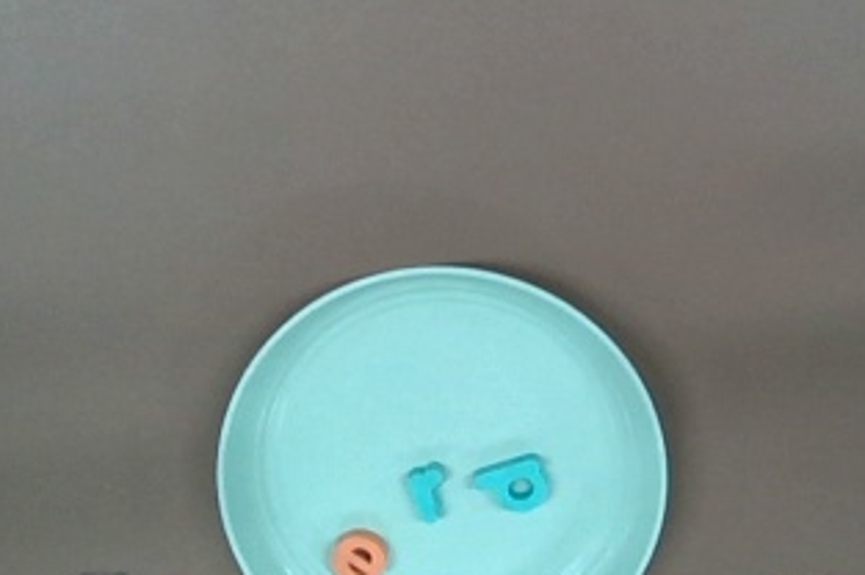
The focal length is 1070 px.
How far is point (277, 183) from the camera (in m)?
0.470
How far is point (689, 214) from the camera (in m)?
0.473
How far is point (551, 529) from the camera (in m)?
0.496
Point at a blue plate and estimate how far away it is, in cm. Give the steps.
Pixel: (443, 454)
Edges: (219, 475), (664, 475)
Span in pixels = 664 − 219 = 445 px
True span ≈ 19.7 cm
Depth = focal length × true span / span in pixels = 1070 × 19.7 / 445 = 47.4 cm
